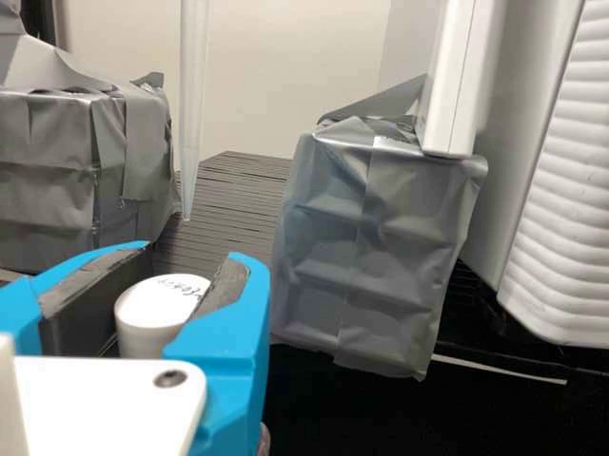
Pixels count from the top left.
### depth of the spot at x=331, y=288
The range from the camera to the spot at x=331, y=288 is 8.3 in.

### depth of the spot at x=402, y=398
The range from the camera to the spot at x=402, y=398 is 9.6 in.

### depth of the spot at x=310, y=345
The range from the camera to the spot at x=310, y=345 is 8.9 in.

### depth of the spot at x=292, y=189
The range from the camera to the spot at x=292, y=189 is 7.7 in.

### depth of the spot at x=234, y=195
The range from the camera to the spot at x=234, y=195 is 19.0 in.

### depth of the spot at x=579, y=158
The range from the camera to the spot at x=579, y=158 is 6.5 in.

